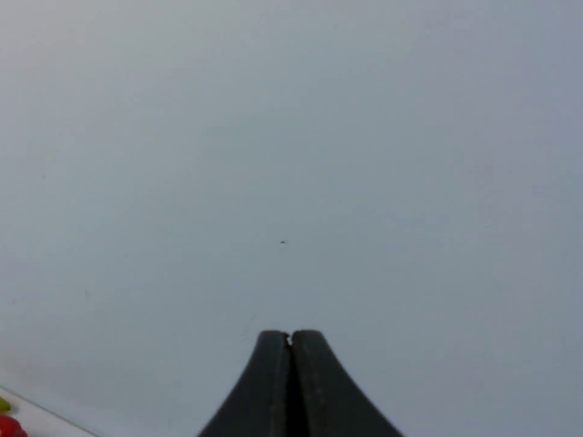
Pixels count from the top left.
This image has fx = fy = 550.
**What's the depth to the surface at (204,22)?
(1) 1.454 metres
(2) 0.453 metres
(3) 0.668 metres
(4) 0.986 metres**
2

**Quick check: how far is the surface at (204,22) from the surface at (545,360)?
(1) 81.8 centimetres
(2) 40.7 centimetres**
2

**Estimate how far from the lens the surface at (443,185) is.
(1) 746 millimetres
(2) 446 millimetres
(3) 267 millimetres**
2

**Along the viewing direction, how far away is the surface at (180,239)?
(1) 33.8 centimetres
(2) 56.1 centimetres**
2

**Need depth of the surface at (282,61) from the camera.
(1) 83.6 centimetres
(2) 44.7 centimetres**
2

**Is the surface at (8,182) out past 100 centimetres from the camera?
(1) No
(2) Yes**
1

